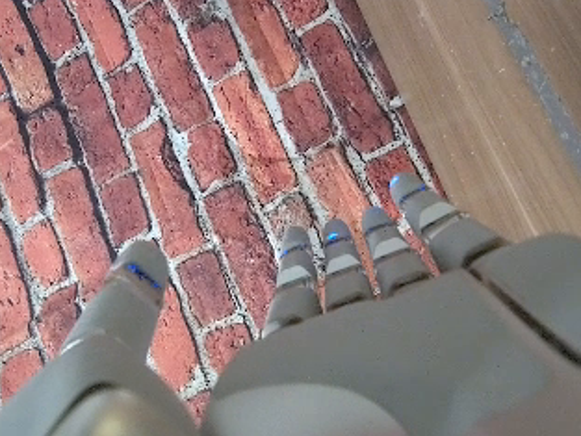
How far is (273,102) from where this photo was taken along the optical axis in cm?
54.5

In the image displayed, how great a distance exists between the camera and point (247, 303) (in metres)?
0.514

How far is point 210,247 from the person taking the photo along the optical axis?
53.0 cm

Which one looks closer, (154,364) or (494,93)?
(494,93)

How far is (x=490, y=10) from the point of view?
0.259 m

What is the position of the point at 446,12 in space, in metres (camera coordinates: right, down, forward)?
(0.122, -0.149, 0.318)

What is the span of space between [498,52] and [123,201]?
477 mm

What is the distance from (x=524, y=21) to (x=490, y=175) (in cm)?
14.4

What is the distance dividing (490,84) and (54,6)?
617 mm

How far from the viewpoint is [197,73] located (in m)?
0.568

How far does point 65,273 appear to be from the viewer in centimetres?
56.3

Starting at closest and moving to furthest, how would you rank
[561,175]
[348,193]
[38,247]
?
[561,175]
[348,193]
[38,247]

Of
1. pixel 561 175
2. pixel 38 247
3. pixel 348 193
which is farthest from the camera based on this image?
pixel 38 247

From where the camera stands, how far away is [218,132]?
1.826ft

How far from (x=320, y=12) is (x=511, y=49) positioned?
1.153ft

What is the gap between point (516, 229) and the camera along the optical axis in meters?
0.350

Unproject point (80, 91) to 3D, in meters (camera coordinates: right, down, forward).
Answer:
(-0.308, -0.171, 0.596)

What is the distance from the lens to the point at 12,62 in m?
0.611

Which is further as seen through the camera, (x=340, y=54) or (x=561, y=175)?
(x=340, y=54)

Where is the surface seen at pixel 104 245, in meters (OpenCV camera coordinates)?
(-0.252, 0.034, 0.558)

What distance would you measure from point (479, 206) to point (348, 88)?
0.224 m

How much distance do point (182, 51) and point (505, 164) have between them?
443mm
